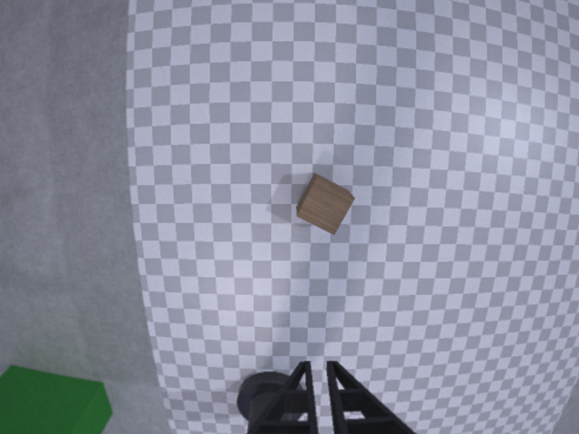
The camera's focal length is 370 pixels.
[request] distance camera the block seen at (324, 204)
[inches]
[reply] 13.7 inches
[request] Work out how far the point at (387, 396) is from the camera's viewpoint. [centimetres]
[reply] 45.5 centimetres
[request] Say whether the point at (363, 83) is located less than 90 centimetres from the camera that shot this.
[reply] yep
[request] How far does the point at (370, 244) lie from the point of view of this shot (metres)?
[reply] 0.401 metres
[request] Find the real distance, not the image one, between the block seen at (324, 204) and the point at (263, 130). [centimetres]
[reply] 10.0 centimetres
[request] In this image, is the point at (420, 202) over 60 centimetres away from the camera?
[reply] nope
